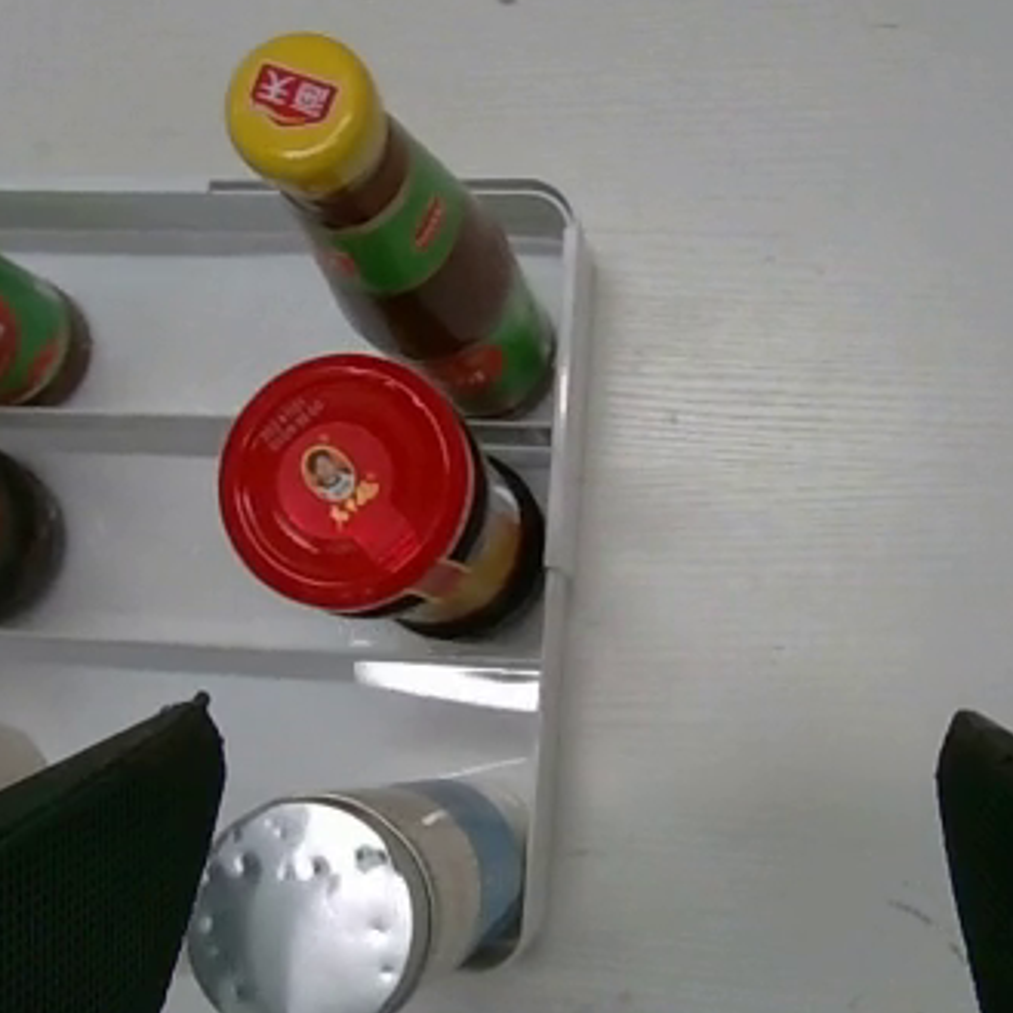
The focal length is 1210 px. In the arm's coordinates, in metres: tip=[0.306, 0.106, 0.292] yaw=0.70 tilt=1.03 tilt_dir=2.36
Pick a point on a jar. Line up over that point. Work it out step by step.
Jar: at (367, 506)
Where the gripper would land: (716, 757)
Gap right in the picture ~ -0.079 m
Gap up in the picture ~ 0.060 m
Picture right, in the arm's axes = (cos(yaw), sin(yaw)) = (cos(0.70), sin(0.70)) = (0.765, 0.644)
Picture up, in the arm's axes = (-sin(yaw), cos(yaw)) = (-0.644, 0.765)
Move = gap right * picture right + gap up * picture up = -0.079 * (0.765, 0.644) + 0.060 * (-0.644, 0.765) = (-0.099, -0.005) m
Goal = tip + move = (0.306, 0.106) + (-0.099, -0.005) = (0.207, 0.101) m
Distance to move = sqrt((-0.099)**2 + (-0.005)**2) = 0.099 m
Lined up to begin with (within 0.02 m)? 0.099 >= 0.02, so no
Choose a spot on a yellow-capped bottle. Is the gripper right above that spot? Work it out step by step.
Yellow-capped bottle: at (423, 275)
Where the gripper would land: (716, 757)
Gap right in the picture ~ -0.068 m
Gap up in the picture ~ 0.123 m
Picture right, in the arm's axes = (cos(yaw), sin(yaw)) = (cos(0.70), sin(0.70)) = (0.765, 0.644)
Picture up, in the arm's axes = (-sin(yaw), cos(yaw)) = (-0.644, 0.765)
Move = gap right * picture right + gap up * picture up = -0.068 * (0.765, 0.644) + 0.123 * (-0.644, 0.765) = (-0.131, 0.050) m
Goal = tip + move = (0.306, 0.106) + (-0.131, 0.050) = (0.175, 0.156) m
Distance to move = sqrt((-0.131)**2 + 0.050**2) = 0.140 m
Lined up (within 0.02 m)? 0.140 >= 0.02, so no
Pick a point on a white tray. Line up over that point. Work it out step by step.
White tray: at (204, 300)
Where the gripper would land: (716, 757)
Gap right in the picture ~ -0.195 m
Gap up in the picture ~ 0.171 m
Picture right, in the arm's axes = (cos(yaw), sin(yaw)) = (cos(0.70), sin(0.70)) = (0.765, 0.644)
Picture up, in the arm's axes = (-sin(yaw), cos(yaw)) = (-0.644, 0.765)
Move = gap right * picture right + gap up * picture up = -0.195 * (0.765, 0.644) + 0.171 * (-0.644, 0.765) = (-0.259, 0.005) m
Goal = tip + move = (0.306, 0.106) + (-0.259, 0.005) = (0.047, 0.111) m
Distance to move = sqrt((-0.259)**2 + 0.005**2) = 0.259 m
Lined up to begin with (within 0.02 m)? 0.259 >= 0.02, so no
